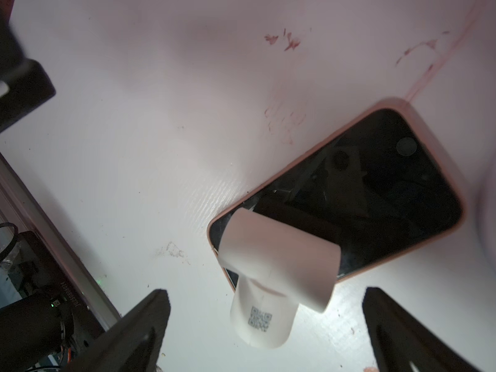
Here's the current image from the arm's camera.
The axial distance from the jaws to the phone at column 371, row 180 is 1.8 inches.
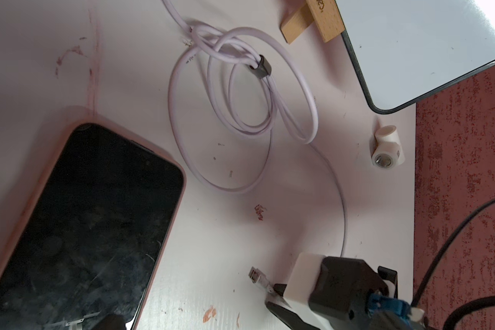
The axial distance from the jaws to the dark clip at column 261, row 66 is 7.0 inches.
